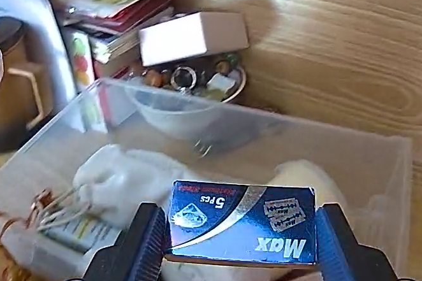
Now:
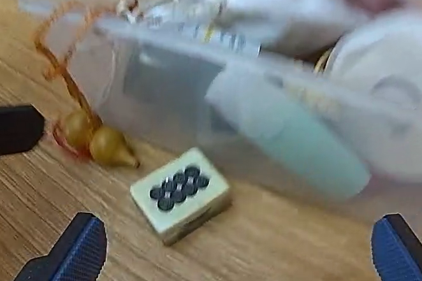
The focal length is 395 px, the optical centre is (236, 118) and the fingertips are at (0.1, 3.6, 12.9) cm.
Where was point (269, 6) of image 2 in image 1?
[117, 202]
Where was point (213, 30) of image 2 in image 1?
[89, 222]
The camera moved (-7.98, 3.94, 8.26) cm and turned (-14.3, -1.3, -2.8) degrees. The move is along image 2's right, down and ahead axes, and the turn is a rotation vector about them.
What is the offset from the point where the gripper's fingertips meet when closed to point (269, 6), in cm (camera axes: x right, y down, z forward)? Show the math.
In image 1: (117, 202)
Lens distortion: small
Corrected for the turn = (117, 202) rotated by (14.3, 1.3, 2.8) degrees = (127, 96)
Parallax in x = 127 - 269 = -142 px
Pixels from centre = 127 - 236 = -109 px
Depth = (focal length * move right - pixels from centre * move ahead) / parallax = (395 * (-7.98) - (-109) * 8.26) / (-142) = (-3152.1 - (-900.34)) / (-142) = -2251.76 / (-142) = 15.9 cm
Right of the camera: about 1.4 cm
Down from the camera: about -4.7 cm
Offset = (right, down, depth) - fingertips = (1.4, -4.7, 15.9) - (0.1, 3.6, 12.9) = (1.3, -8.3, 3.0) cm
Would the fingertips close on that exact spot? no
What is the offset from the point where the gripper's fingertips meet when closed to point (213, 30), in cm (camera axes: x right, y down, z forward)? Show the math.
In image 1: (89, 222)
Lens distortion: too large to triangulate
Depth: about 15.7 cm
Right of the camera = (x - centre x) * depth / focal length = (213 - 236) * 15.7 / 395 = -0.9 cm
Down from the camera = (y - centre y) * depth / focal length = (30 - 118) * 15.7 / 395 = -3.5 cm
Offset = (right, down, depth) - fingertips = (-0.9, -3.5, 15.7) - (0.1, 3.6, 12.9) = (-1.0, -7.1, 2.8) cm
Would the fingertips close on that exact spot? no
